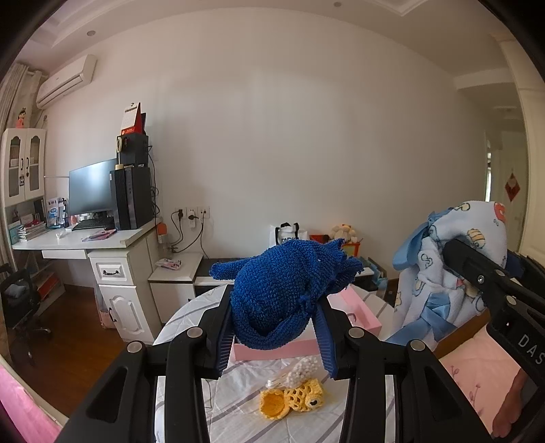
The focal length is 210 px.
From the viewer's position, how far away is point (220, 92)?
122.6cm

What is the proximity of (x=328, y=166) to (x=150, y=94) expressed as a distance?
5.006ft

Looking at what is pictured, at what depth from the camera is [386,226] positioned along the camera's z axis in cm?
167.0

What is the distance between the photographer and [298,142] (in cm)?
140.0

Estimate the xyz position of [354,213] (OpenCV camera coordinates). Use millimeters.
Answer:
(700, -203, 1604)

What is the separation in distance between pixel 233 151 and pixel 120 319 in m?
1.44

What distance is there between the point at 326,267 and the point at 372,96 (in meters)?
1.91

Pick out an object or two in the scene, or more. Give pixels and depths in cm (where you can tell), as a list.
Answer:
- round table (238, 409)
- dark blue knitted cloth (282, 290): 9.7 cm
- white desk (124, 237): 99.5 cm

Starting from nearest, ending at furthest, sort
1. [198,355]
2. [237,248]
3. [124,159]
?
[198,355]
[124,159]
[237,248]

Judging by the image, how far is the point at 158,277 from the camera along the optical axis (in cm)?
119.1

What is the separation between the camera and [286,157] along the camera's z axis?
1.43 meters

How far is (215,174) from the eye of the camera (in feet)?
4.63

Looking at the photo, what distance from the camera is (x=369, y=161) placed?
1.49m

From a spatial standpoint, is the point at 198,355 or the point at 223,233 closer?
the point at 198,355

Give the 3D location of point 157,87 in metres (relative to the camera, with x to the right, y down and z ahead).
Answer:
(-0.870, -1.173, 1.140)

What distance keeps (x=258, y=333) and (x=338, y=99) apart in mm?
1752

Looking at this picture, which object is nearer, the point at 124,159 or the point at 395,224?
the point at 124,159

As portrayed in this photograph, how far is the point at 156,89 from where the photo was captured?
1145mm
